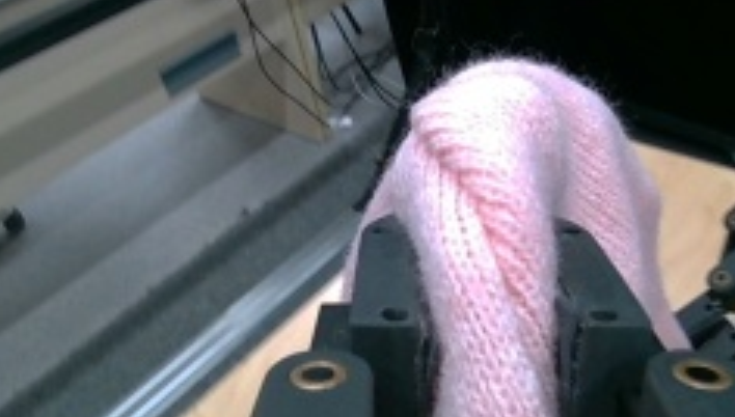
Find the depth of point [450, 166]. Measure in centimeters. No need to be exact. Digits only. 10
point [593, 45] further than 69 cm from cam Yes
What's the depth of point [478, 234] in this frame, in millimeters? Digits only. 91
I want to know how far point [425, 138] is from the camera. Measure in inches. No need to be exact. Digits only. 4
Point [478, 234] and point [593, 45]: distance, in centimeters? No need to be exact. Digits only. 161
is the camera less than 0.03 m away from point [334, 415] No
